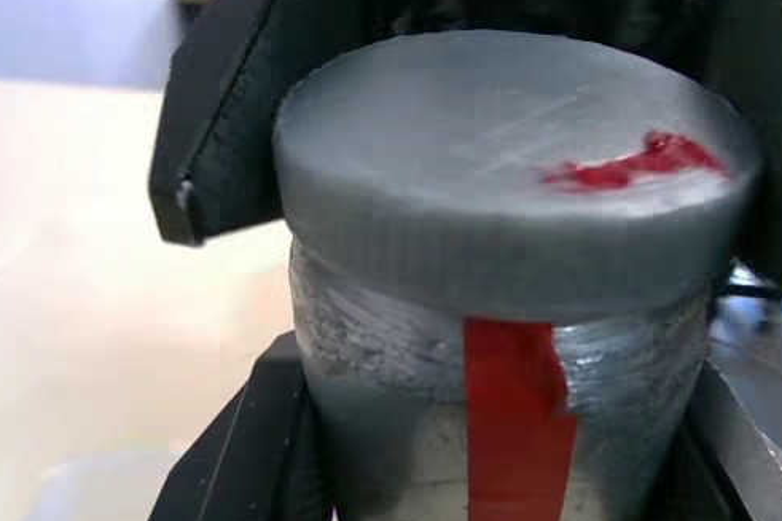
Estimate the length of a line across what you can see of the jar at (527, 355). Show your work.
Real size: about 4.2 cm
Endpoints: (301, 355), (703, 355)
Size in the image = 703 - 301 = 402 px
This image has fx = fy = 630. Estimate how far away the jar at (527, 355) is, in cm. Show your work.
Distance = focal length * real size / size in the image = 630 * 4.2 / 402 = 6.6 cm
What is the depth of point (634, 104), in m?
0.064
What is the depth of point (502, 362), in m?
0.056
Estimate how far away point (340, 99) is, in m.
0.061
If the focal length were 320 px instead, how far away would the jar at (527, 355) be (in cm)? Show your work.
Distance = focal length * real size / size in the image = 320 * 4.2 / 402 = 3.3 cm
